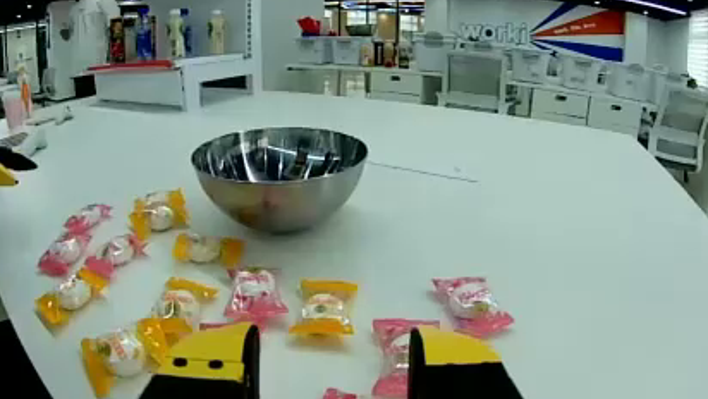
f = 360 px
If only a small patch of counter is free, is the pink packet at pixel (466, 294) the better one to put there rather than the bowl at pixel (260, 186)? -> Yes
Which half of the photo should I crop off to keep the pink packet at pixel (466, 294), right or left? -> Left
